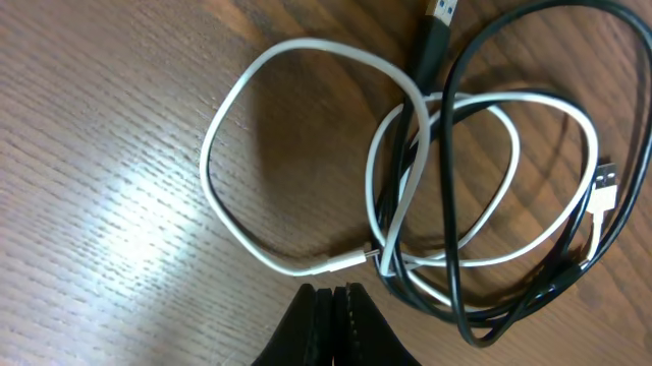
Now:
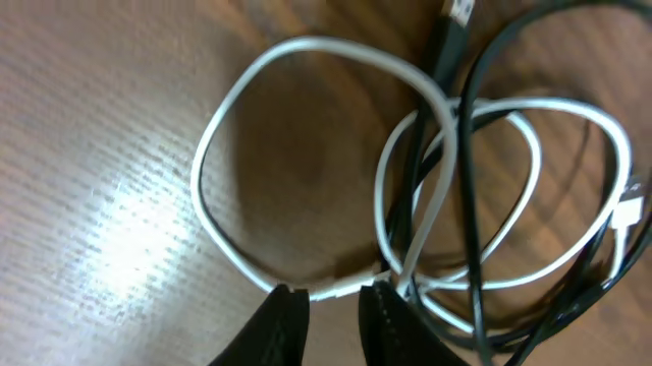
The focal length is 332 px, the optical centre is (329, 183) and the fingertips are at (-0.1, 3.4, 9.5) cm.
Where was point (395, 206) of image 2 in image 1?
[384, 191]
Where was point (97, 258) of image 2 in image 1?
[117, 234]
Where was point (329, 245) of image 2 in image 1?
[324, 225]
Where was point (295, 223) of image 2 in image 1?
[294, 204]
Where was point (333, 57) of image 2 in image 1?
[326, 54]
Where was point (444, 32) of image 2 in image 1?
[427, 30]
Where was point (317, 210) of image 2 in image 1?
[313, 193]
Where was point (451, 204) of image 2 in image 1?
[437, 191]
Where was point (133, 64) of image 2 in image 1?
[150, 61]
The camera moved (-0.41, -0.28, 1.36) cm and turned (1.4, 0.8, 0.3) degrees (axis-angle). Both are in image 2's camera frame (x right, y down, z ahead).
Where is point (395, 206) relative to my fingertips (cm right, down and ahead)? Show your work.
Same point in image 1: (384, 191)
Lens distortion: small
Without the rotation = (384, 191) rotated by (-1.4, -0.8, -0.3) degrees = (379, 199)
Parallax in x = 379 - 395 = -16 px
Pixels from centre = 379 - 329 = 50 px
Depth = (focal length · move right - pixels from centre · move ahead) / parallax = (332 · (-0.41) - 50 · 1.36) / (-16) = (-136.12 - 68) / (-16) = -204.12 / (-16) = 12.8 cm
Right of the camera = (x - centre x) · depth / focal length = (395 - 329) · 12.8 / 332 = 2.5 cm
Down from the camera = (y - centre y) · depth / focal length = (206 - 183) · 12.8 / 332 = 0.9 cm
Offset = (right, down, depth) - fingertips = (2.5, 0.9, 12.8) - (-0.1, 3.4, 9.5) = (2.6, -2.5, 3.3) cm
Is that point where the fingertips would close? no
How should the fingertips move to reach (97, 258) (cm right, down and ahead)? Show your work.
Same point in image 1: (117, 234)
Lens distortion: small
Without the rotation = (117, 234) rotated by (-1.4, -0.8, -0.3) degrees = (110, 244)
Parallax in y = 244 - 258 = -14 px
Pixels from centre = 244 - 183 = 61 px
Depth = (focal length · move down - pixels from centre · move ahead) / parallax = (332 · (-0.28) - 61 · 1.36) / (-14) = (-92.96 - 82.96) / (-14) = -175.92 / (-14) = 12.6 cm
Right of the camera = (x - centre x) · depth / focal length = (97 - 329) · 12.6 / 332 = -8.8 cm
Down from the camera = (y - centre y) · depth / focal length = (258 - 183) · 12.6 / 332 = 2.8 cm
Offset = (right, down, depth) - fingertips = (-8.8, 2.8, 12.6) - (-0.1, 3.4, 9.5) = (-8.7, -0.6, 3.1) cm
Is that point where the fingertips would close? no
